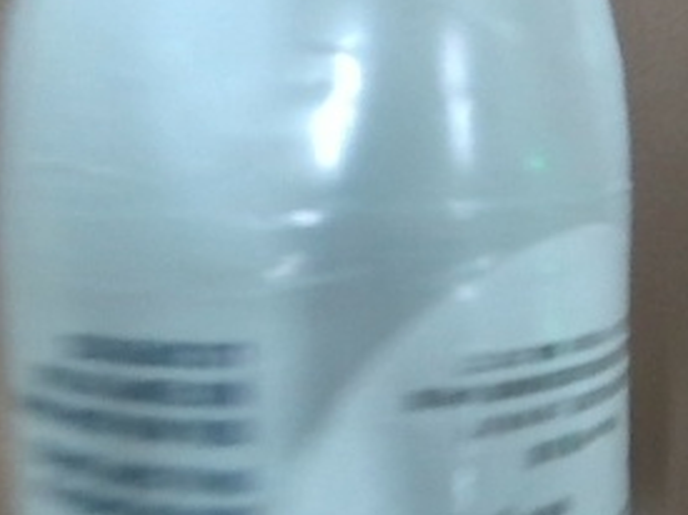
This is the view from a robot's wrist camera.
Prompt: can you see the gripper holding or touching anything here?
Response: no gripper fingers are clearly visible, so i can't tell if it's holding or touching anything.

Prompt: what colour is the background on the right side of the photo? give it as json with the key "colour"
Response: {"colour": "brown"}

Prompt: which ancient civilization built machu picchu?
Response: machu picchu was built by the inca in the 15th century.

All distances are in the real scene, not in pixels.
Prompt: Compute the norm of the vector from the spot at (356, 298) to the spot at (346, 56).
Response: 0.031 m

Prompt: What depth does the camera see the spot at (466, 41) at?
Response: 0.126 m

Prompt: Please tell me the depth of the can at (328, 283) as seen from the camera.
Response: 0.119 m

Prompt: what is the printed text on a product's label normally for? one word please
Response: information

